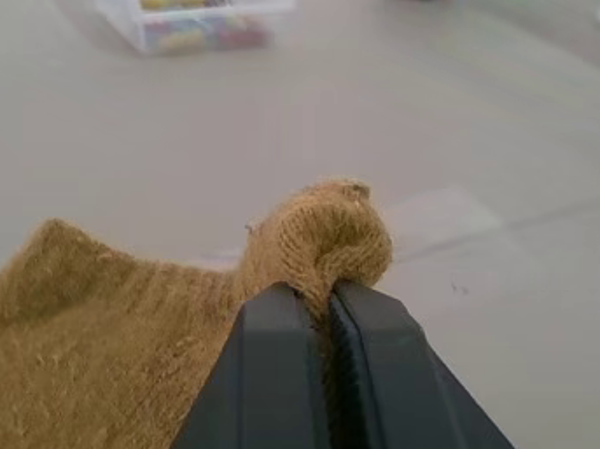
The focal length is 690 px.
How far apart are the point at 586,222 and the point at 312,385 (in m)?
0.226

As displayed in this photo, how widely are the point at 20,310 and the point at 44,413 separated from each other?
0.80 inches

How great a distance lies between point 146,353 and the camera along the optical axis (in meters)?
0.112

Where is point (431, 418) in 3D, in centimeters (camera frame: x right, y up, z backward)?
(1.2, -1.9, -6.6)

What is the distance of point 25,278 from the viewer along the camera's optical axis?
12.0 cm

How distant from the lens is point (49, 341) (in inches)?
4.50

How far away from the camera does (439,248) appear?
9.63 inches

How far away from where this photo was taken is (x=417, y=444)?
63mm

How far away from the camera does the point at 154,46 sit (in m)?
0.389

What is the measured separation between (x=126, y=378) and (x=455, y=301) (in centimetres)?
13.5

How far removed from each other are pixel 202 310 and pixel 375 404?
59 millimetres

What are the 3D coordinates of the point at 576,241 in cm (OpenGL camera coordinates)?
(9.9, -0.6, -25.6)

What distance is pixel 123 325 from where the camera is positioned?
0.381ft

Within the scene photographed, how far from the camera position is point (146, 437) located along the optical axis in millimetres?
104

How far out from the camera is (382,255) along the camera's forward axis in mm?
102

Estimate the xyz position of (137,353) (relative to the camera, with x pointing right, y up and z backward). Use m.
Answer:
(-0.027, -0.021, -0.112)
